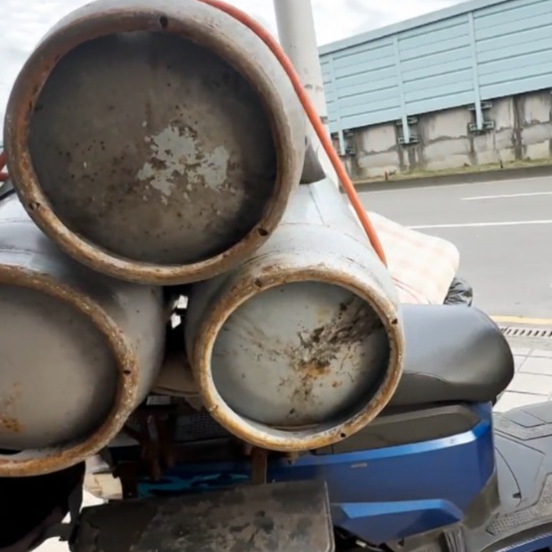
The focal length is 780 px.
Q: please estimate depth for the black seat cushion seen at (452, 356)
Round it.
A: approximately 1.31 meters
